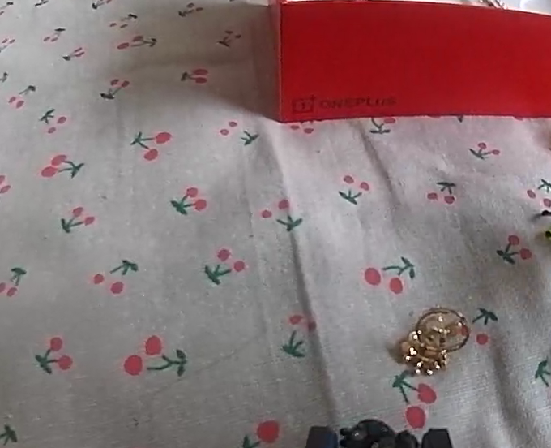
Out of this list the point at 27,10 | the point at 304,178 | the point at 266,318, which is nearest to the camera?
the point at 266,318

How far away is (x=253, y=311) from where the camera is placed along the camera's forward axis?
0.480 feet

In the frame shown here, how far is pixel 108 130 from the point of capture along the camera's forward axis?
189mm

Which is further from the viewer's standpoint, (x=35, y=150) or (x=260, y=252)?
(x=35, y=150)

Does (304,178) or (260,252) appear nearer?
(260,252)

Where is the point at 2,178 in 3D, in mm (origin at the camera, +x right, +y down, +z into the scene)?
(-110, -23, 179)

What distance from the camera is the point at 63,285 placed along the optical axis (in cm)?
15.2

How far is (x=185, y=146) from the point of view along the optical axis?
18.3 centimetres

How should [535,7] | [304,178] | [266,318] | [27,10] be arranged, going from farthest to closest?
[27,10] → [535,7] → [304,178] → [266,318]

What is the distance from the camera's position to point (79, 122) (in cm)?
19.4

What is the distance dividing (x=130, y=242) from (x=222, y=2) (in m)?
0.14

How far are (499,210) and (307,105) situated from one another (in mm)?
83

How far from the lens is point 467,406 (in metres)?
0.13

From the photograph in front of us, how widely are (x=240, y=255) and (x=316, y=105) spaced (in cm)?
7.1

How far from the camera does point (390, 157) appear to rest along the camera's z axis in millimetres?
186

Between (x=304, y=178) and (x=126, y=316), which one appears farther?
(x=304, y=178)

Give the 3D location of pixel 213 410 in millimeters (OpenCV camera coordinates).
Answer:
(-18, 50, 130)

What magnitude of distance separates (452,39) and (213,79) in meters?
0.10

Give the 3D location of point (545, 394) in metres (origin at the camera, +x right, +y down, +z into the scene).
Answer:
(0.082, 0.051, 0.129)

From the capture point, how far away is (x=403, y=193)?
0.574 ft

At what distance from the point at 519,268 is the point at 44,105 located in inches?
8.02

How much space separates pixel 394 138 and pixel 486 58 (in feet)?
0.16

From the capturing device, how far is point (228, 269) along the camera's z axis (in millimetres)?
154
